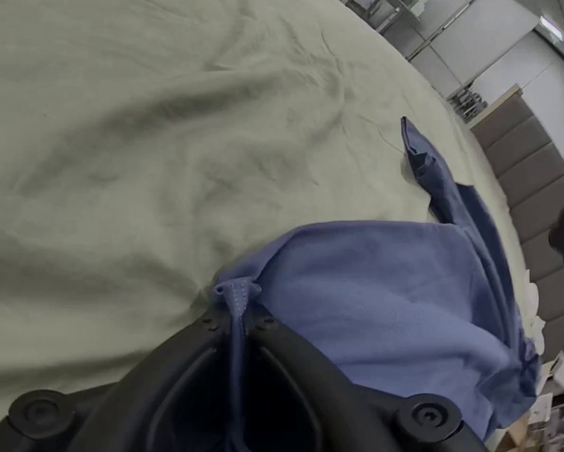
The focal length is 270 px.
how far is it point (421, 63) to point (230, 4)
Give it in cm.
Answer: 353.3 cm.
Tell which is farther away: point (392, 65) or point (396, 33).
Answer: Point (396, 33).
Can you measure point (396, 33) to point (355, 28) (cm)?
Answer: 382.1 cm.
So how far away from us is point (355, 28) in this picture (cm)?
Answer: 49.2 cm.
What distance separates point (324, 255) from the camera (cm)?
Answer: 14.2 cm.
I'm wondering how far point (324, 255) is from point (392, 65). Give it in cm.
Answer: 57.6 cm.
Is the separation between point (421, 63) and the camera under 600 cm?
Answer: Yes.
